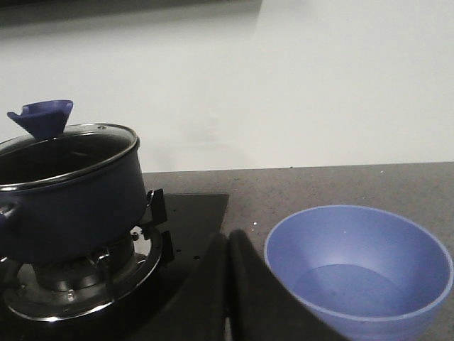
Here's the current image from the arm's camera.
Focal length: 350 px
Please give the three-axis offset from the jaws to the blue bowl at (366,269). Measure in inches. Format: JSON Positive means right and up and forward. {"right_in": 5.5, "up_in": -6.1, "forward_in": 7.6}
